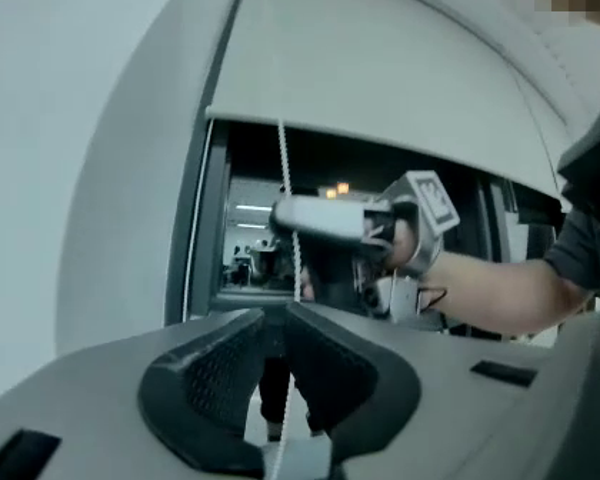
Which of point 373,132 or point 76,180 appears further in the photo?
point 373,132

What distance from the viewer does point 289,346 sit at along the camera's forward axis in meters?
0.11

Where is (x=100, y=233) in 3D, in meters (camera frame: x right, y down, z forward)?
(-0.165, 0.001, 0.136)

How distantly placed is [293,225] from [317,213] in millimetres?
23

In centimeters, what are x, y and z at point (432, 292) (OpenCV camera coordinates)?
(13.8, 5.7, 21.4)

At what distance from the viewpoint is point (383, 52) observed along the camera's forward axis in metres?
0.48

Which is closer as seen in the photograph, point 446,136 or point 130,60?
point 130,60

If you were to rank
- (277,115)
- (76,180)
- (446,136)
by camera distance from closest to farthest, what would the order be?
1. (76,180)
2. (277,115)
3. (446,136)

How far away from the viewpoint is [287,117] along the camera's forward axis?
1.209 ft

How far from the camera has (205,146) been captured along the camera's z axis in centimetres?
36.1

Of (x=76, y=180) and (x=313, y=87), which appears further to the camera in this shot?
(x=313, y=87)

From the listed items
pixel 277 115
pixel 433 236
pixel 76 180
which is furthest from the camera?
pixel 277 115

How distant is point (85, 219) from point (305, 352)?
6.81 inches

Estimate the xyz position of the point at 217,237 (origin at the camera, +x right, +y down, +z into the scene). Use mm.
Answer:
(-157, -1, 394)

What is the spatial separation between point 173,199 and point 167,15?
26.8 centimetres

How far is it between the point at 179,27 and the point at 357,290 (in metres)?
0.40

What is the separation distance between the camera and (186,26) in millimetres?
188

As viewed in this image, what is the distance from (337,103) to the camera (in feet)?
1.33

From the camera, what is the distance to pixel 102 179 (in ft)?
0.41

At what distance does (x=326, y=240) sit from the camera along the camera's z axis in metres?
0.19

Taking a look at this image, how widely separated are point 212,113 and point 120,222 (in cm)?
28.2

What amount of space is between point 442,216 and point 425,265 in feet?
0.17

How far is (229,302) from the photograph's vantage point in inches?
16.03
